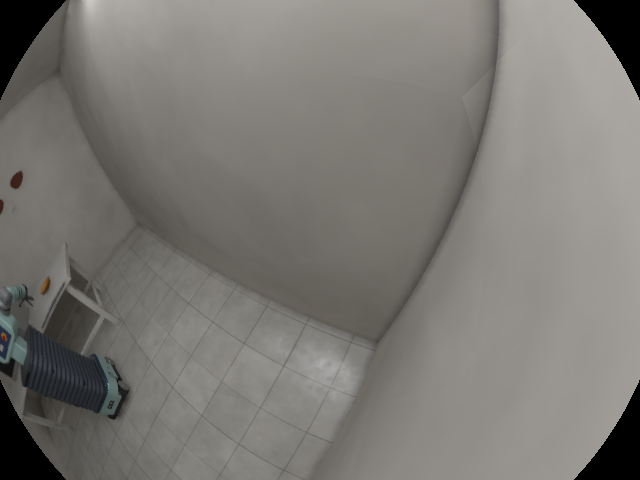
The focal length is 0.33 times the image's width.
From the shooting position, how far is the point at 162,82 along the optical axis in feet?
1.122

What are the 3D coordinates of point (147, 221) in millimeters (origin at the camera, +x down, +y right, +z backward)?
(-199, -1859, -1730)

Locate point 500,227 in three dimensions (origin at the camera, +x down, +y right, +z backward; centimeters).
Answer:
(-1.1, 16.2, -14.0)

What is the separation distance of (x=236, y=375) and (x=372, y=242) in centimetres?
116.6

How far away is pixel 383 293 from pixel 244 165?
0.555 metres

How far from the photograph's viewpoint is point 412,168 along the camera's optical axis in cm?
30.7

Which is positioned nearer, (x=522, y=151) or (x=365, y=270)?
(x=522, y=151)

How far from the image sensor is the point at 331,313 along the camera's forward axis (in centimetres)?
100.9

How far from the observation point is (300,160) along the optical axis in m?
0.398

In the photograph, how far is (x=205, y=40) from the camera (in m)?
0.235

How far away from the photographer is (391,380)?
0.364 metres

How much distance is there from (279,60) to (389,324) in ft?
3.080

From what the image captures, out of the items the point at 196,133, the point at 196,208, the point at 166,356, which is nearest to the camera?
the point at 196,133

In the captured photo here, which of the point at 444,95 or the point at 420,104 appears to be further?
the point at 420,104

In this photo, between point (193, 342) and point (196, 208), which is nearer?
point (196, 208)

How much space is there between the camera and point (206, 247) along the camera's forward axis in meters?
1.165

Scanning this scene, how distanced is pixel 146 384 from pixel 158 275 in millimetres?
1014

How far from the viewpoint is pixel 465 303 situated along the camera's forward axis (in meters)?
0.178

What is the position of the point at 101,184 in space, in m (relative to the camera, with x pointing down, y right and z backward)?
(-0.679, -2.674, -1.507)

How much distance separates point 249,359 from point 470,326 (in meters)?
1.284

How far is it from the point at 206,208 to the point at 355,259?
612 mm

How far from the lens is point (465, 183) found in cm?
27.6

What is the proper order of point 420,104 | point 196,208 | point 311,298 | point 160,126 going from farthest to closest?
point 311,298, point 196,208, point 160,126, point 420,104
